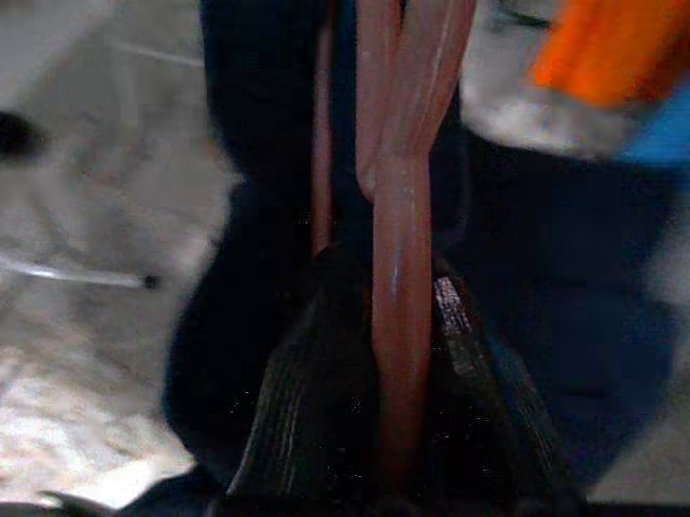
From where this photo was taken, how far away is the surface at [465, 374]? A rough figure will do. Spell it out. two inches
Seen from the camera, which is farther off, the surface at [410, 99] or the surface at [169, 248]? the surface at [169, 248]
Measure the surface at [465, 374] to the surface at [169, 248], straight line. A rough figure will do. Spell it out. thirty-seven inches
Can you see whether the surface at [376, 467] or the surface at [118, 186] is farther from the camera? the surface at [118, 186]
